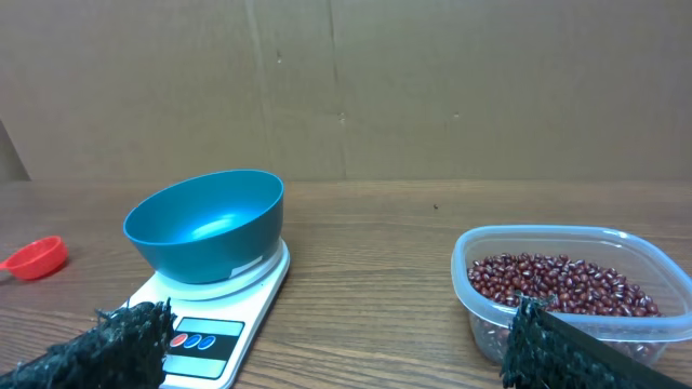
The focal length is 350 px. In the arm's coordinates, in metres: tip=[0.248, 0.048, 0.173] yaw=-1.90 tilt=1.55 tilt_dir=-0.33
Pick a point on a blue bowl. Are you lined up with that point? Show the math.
Blue bowl: pixel (212, 249)
Where the gripper would land if lowered straight down: below the picture
Offset right in the picture ≈ -0.129 m
Offset up in the picture ≈ 0.191 m
Picture right, in the arm's axes = (cos(yaw), sin(yaw)) = (cos(-1.90), sin(-1.90)) = (-0.323, -0.946)
Picture up, in the arm's axes = (-sin(yaw), cos(yaw)) = (0.946, -0.323)
Move = offset right × picture right + offset up × picture up = -0.129 × (-0.323, -0.946) + 0.191 × (0.946, -0.323) = (0.222, 0.060) m
New position = tip + move = (0.248, 0.048) + (0.222, 0.060) = (0.470, 0.108) m
Length of the move = √(0.222² + 0.060²) = 0.230 m
Lined up (within 0.02 m)? 0.230 ≥ 0.02, so no
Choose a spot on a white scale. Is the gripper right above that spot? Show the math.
White scale: pixel (220, 308)
Where the gripper would land if lowered straight down: below the picture
Offset right in the picture ≈ -0.138 m
Offset up in the picture ≈ 0.187 m
Picture right, in the arm's axes = (cos(yaw), sin(yaw)) = (cos(-1.90), sin(-1.90)) = (-0.323, -0.946)
Picture up, in the arm's axes = (-sin(yaw), cos(yaw)) = (0.946, -0.323)
Move = offset right × picture right + offset up × picture up = -0.138 × (-0.323, -0.946) + 0.187 × (0.946, -0.323) = (0.221, 0.070) m
New position = tip + move = (0.248, 0.048) + (0.221, 0.070) = (0.469, 0.118) m
Length of the move = √(0.221² + 0.070²) = 0.232 m
Lined up (within 0.02 m)? 0.232 ≥ 0.02, so no
